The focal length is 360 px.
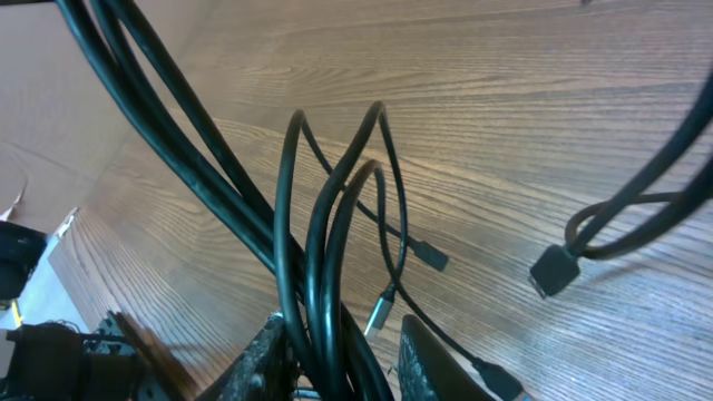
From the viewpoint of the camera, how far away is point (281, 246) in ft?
0.28

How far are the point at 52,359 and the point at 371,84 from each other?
0.47 m

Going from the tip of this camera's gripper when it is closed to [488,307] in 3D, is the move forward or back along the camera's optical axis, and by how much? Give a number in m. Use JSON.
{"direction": "forward", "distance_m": 0.207}

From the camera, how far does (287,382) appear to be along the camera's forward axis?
80 mm

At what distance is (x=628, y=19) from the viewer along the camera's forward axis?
0.35m

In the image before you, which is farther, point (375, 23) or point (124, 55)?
point (375, 23)

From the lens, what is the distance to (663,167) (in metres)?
0.27

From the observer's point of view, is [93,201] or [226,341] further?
[93,201]

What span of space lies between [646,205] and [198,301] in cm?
50.1

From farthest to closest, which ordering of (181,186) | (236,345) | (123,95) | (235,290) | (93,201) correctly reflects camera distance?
(93,201), (181,186), (235,290), (236,345), (123,95)

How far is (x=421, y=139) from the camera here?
1.354ft

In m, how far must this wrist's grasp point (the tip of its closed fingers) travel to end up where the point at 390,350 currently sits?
0.26

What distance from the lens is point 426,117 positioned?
0.42 metres

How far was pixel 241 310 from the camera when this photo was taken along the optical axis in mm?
442

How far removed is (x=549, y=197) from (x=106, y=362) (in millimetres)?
500

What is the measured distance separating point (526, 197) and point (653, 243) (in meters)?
0.10

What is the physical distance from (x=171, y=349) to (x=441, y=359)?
51.1cm

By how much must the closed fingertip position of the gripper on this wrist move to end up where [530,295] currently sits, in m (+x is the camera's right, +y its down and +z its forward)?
(0.143, 0.043, 0.195)

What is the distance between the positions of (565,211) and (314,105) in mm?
367

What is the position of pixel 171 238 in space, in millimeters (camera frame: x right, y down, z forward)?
(-296, 66, 585)

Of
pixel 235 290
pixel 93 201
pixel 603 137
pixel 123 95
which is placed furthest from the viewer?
pixel 93 201

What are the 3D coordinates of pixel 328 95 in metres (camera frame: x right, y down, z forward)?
(-0.038, -0.153, 0.536)

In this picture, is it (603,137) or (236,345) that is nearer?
(603,137)

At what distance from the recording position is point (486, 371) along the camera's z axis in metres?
0.28

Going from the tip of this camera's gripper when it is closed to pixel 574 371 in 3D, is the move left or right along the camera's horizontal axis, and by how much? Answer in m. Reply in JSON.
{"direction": "right", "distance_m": 0.157}

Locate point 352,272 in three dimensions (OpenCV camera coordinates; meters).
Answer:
(-0.001, 0.078, 0.384)

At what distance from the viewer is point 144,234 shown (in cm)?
63.5
